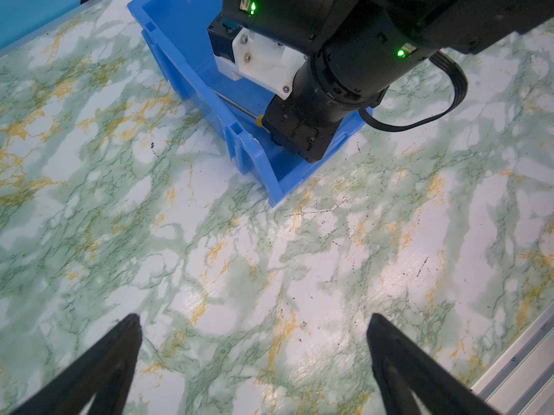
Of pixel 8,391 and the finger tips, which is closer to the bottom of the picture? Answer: Pixel 8,391.
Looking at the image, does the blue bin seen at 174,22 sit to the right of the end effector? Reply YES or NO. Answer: NO.
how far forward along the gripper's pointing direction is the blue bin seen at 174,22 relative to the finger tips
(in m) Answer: About 0.270 m.
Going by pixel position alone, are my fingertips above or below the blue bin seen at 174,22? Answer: Below.
